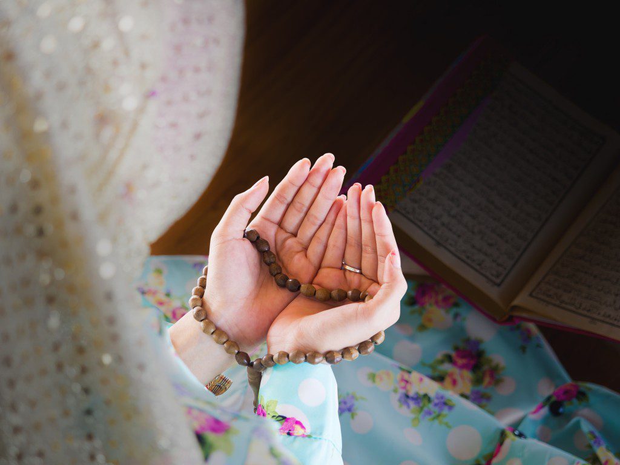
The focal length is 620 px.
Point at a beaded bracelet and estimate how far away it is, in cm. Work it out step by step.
Location: (280, 356)
Opposite edges: (195, 318), (384, 333)
Span in pixels = √((384 - 195)² + (333 - 318)²) = 190 px
Real span ≈ 17.5 cm
Distance from the camera = focal length × real span / span in pixels = 620 × 17.5 / 190 = 57.1 cm
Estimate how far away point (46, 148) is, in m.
0.269
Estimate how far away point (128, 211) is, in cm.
28.8
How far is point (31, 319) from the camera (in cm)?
28.0
